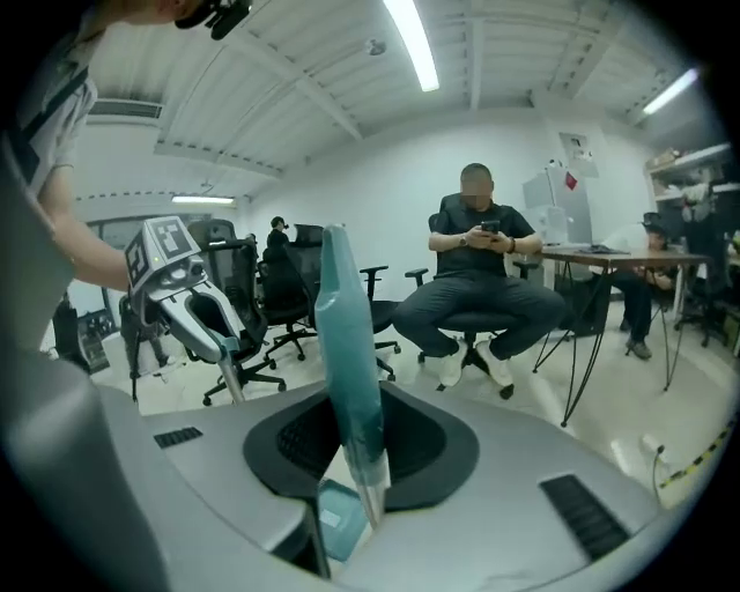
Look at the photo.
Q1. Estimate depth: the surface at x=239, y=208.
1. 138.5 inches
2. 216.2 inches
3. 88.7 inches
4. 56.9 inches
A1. 1

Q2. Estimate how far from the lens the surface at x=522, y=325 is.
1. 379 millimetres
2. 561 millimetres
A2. 2

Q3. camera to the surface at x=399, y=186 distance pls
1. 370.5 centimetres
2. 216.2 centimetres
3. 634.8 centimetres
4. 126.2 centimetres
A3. 2

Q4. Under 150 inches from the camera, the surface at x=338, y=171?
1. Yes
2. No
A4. 1

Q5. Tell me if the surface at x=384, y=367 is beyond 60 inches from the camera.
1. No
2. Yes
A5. 1

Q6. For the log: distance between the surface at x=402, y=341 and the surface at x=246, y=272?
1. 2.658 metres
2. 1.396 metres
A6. 2

